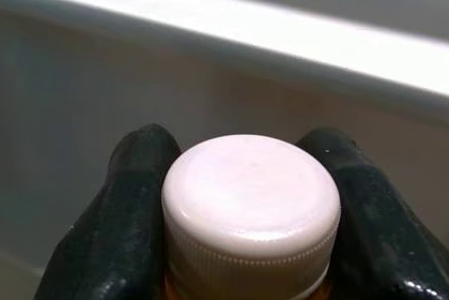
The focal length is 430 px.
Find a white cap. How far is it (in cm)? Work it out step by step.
Pixel: (250, 195)
Edges: (167, 230), (337, 230)
Size in pixels = 337 - 167 = 170 px
True size ≈ 2.5 cm
Depth = focal length * true size / size in pixels = 430 * 2.5 / 170 = 6.3 cm
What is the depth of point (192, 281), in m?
0.065
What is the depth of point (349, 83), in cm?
12.8
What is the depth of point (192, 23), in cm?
14.5
